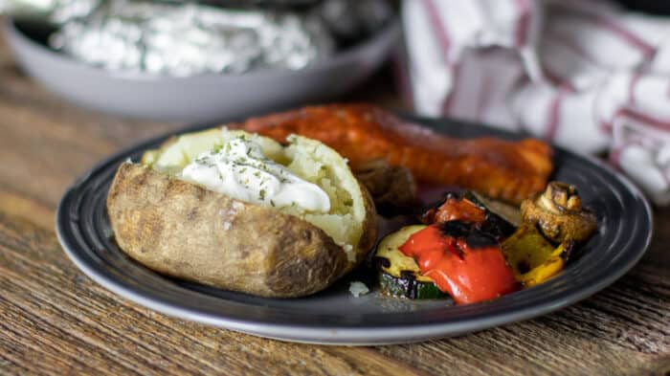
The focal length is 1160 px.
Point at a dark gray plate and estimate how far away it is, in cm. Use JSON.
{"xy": [334, 300], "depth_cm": 50.3}
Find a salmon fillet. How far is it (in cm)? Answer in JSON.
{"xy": [418, 147], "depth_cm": 61.2}
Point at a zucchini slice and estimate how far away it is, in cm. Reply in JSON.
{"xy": [403, 269], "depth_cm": 50.4}
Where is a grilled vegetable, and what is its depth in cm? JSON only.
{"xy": [461, 261], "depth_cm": 49.6}
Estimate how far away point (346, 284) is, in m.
0.514
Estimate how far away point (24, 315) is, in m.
0.521
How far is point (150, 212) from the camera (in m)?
0.501
